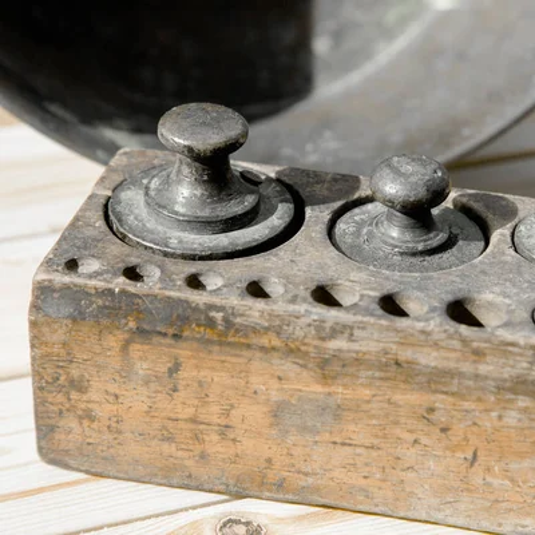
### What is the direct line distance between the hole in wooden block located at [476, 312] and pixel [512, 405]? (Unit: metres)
0.024

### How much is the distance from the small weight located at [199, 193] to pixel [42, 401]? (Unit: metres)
0.063

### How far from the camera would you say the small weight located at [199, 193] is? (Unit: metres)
0.536

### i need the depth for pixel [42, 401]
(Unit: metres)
0.535

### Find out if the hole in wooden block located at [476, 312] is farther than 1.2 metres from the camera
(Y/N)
N

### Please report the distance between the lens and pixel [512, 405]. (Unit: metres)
0.511

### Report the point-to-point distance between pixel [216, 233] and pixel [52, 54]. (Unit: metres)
0.162

